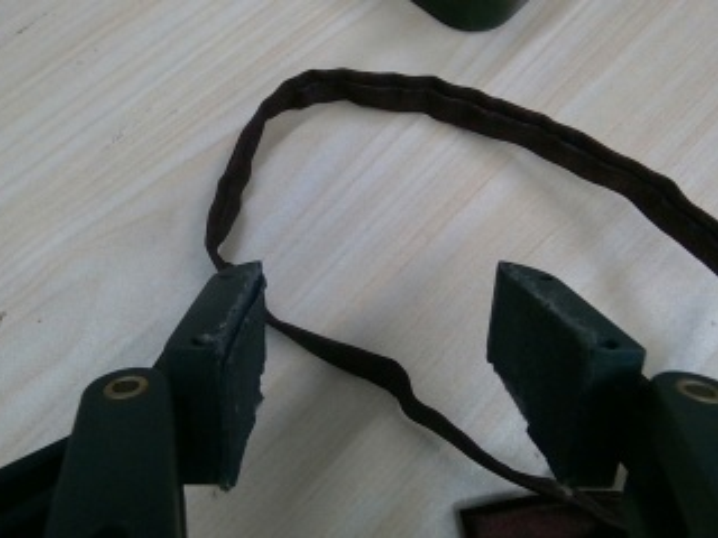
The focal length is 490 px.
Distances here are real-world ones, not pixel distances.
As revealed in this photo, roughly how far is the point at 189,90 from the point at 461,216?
0.328 ft

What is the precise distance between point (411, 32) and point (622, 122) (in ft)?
0.257

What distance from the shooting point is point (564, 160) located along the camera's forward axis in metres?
0.155

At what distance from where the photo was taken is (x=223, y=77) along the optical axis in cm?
16.5

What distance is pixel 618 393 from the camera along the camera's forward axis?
0.235 feet

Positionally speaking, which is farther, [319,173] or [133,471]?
[319,173]

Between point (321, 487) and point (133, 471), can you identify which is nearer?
point (133, 471)

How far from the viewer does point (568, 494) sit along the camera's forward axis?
0.408ft

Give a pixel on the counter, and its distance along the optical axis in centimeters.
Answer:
[30,135], 15.5 centimeters

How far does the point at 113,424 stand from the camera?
0.059 metres

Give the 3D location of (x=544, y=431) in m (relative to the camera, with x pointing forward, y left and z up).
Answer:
(0.082, -0.031, -0.027)

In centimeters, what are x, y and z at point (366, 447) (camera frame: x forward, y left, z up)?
(13.5, -0.2, -4.9)

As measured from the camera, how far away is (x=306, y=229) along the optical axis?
0.495 ft

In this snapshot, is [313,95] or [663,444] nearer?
[663,444]

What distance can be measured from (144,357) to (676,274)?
0.533 feet

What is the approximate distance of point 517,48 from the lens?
17.3 cm

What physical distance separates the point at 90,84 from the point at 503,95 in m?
0.141

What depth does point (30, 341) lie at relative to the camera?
0.137 metres
